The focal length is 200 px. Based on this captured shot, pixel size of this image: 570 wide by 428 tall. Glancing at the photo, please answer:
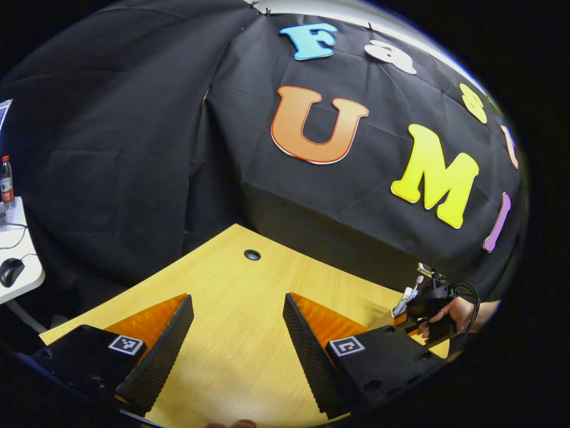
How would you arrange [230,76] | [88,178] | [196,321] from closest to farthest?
[196,321] < [88,178] < [230,76]

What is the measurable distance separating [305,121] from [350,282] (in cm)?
59.9

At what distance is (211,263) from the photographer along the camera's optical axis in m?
0.424

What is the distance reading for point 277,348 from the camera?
0.902 ft

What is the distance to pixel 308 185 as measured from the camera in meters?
0.582

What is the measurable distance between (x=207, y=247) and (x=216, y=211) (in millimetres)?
233

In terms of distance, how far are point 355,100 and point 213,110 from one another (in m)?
0.481

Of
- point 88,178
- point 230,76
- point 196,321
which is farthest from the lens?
point 230,76

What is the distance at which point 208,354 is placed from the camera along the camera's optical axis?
21.3cm

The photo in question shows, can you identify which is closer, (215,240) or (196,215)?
(215,240)

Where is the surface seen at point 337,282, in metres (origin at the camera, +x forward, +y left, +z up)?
(0.549, -0.172, -0.236)

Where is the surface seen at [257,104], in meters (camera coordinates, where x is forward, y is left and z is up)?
(0.545, 0.071, 0.416)

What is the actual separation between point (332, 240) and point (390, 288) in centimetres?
34.5

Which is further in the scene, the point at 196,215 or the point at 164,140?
the point at 196,215

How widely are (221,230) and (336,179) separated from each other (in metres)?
0.463

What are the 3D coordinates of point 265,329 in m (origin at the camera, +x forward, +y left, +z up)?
(0.311, 0.025, -0.253)

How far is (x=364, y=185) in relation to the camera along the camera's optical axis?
545 millimetres

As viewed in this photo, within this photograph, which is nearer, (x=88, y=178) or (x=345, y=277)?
(x=88, y=178)

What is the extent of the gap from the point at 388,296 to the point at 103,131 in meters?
1.102

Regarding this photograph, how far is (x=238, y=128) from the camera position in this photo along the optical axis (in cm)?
55.9

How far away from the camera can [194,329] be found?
247 millimetres

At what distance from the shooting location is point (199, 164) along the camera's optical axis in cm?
59.0

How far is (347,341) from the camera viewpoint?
2.89 inches
